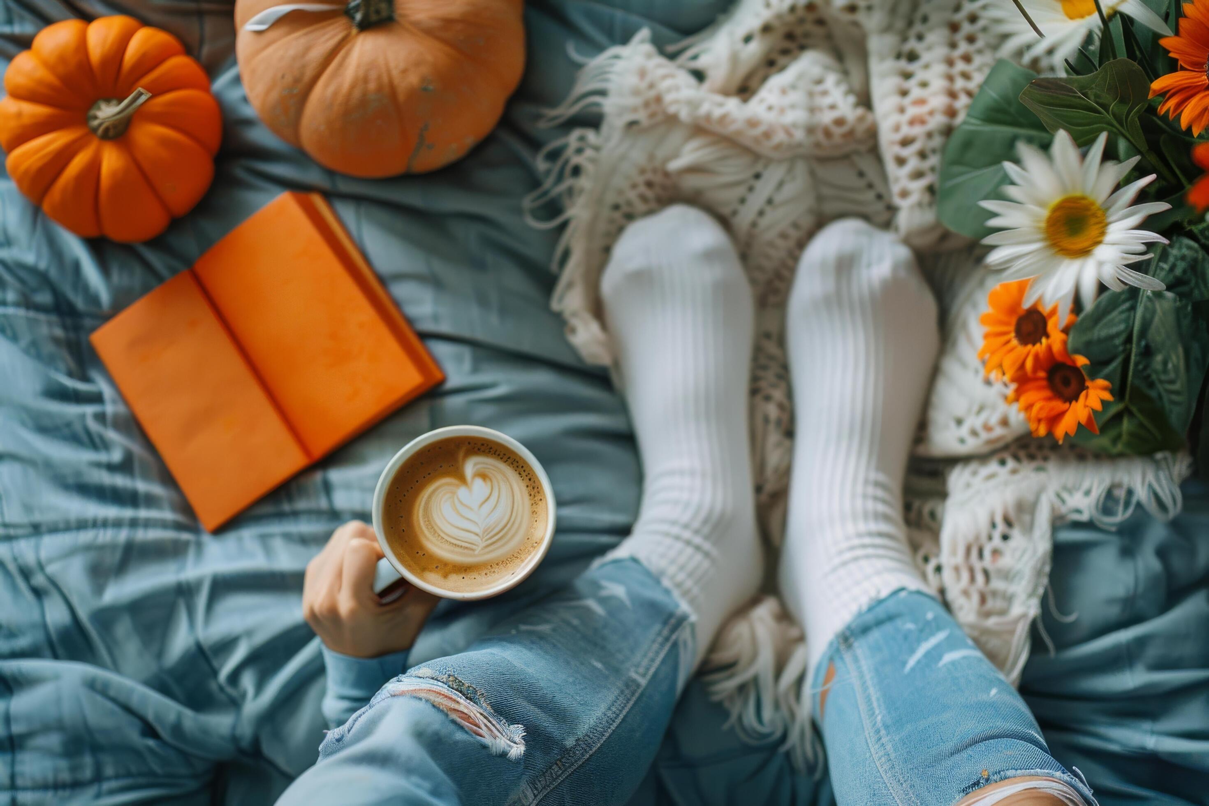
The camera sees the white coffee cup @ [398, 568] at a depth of 0.43 m.
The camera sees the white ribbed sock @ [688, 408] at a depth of 0.60 m.
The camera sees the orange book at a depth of 0.57 m.
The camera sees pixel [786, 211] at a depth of 0.61 m.
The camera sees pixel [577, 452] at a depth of 0.58 m.
